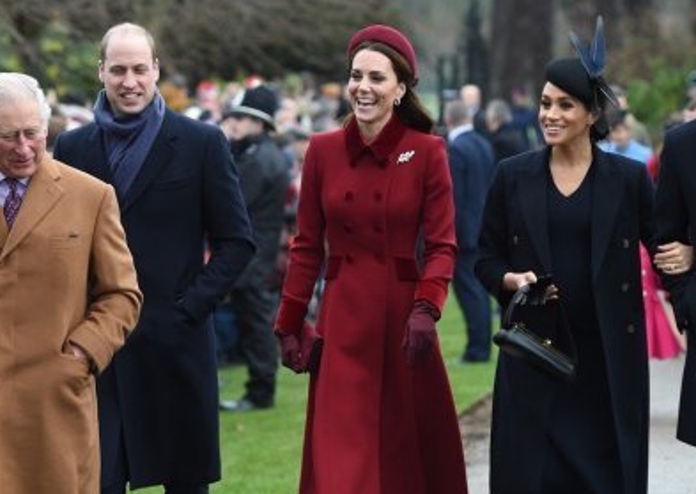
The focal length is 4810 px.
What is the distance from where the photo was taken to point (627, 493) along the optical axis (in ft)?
50.7

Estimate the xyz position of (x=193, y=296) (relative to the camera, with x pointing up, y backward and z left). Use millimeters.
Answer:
(-165, -16015, 513)

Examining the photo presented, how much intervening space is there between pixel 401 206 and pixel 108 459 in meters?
1.29

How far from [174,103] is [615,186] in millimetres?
38116

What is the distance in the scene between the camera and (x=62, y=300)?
14.7 meters

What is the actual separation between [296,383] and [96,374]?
21.8 m

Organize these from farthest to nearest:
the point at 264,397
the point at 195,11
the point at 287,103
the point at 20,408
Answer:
the point at 195,11 → the point at 287,103 → the point at 264,397 → the point at 20,408

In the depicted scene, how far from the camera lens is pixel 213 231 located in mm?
16383

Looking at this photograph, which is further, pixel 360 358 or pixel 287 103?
pixel 287 103

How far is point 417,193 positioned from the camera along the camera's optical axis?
631 inches

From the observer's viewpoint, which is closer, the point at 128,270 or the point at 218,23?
the point at 128,270

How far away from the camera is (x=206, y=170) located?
16.3 metres

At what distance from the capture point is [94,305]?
14.9 metres

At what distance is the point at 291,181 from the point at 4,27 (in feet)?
39.9

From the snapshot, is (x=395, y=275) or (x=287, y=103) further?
(x=287, y=103)

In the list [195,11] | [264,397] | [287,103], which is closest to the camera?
[264,397]

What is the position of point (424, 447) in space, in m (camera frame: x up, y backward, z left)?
(-0.67, -16.18, -0.26)

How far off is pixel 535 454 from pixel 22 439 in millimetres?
1927

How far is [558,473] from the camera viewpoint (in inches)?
614

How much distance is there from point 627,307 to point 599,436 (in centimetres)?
43

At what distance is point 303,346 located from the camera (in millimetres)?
16159

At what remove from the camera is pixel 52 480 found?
1454cm

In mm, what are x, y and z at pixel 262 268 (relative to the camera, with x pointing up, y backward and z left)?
(-148, -33432, 591)
